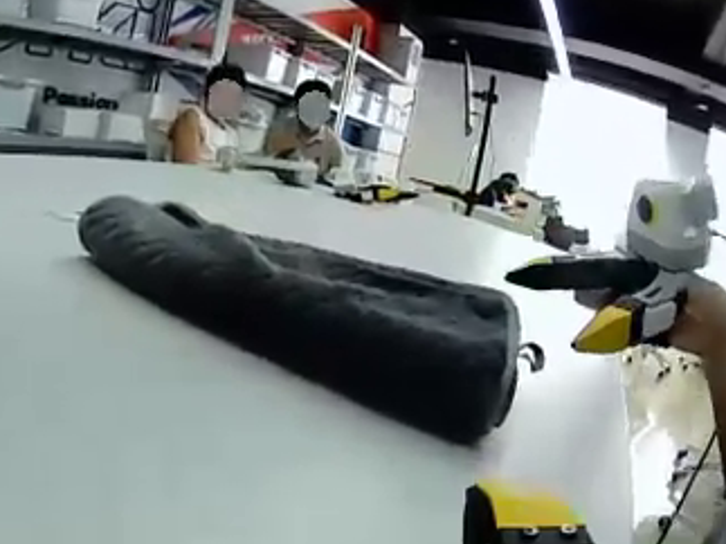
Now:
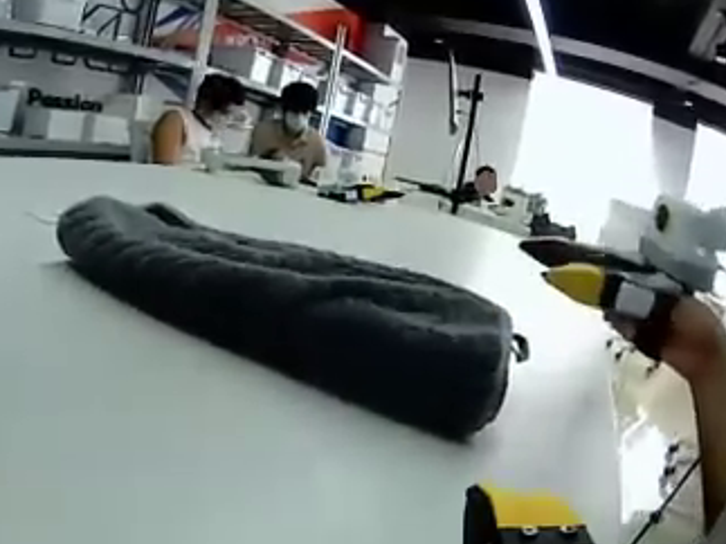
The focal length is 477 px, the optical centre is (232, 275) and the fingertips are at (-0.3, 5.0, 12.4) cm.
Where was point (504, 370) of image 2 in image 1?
[512, 374]
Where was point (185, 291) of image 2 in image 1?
[199, 290]
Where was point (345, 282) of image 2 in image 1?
[356, 283]
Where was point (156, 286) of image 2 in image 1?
[171, 285]
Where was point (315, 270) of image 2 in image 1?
[326, 272]
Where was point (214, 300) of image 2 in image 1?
[228, 299]
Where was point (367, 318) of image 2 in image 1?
[377, 320]
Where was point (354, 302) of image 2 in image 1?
[364, 304]
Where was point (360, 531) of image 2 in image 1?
[373, 532]
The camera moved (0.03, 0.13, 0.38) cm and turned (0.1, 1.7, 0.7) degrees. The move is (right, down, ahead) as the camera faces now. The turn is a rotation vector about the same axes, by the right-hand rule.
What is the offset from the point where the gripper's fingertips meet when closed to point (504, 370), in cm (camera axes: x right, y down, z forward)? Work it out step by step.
Match in image 1: (512, 374)
Lens distortion: too large to triangulate
Depth ≈ 22.5 cm
Right of the camera ≈ 14.8 cm
Down from the camera ≈ 5.1 cm
From the fingertips = (right, down, depth) - fingertips = (14.8, 5.1, 22.5) - (-0.3, 5.0, 12.4) = (15.1, 0.1, 10.1) cm
Would closing now pinch that exact spot? no
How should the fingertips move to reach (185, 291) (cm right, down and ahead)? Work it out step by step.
Match in image 1: (199, 290)
Lens distortion: small
Corrected for the turn = (199, 290) rotated by (-0.1, -1.7, -0.7) degrees = (185, 291)
Shift in x = 185 - 185 = 0 px, too small to triangulate
Depth ≈ 30.3 cm
Right of the camera = (x - centre x) * depth / focal length = (185 - 232) * 30.3 / 477 = -3.0 cm
Down from the camera = (y - centre y) * depth / focal length = (291 - 275) * 30.3 / 477 = 1.0 cm
From the fingertips = (right, down, depth) - fingertips = (-3.0, 1.0, 30.3) - (-0.3, 5.0, 12.4) = (-2.7, -4.0, 17.9) cm
Would closing now pinch that exact spot? no
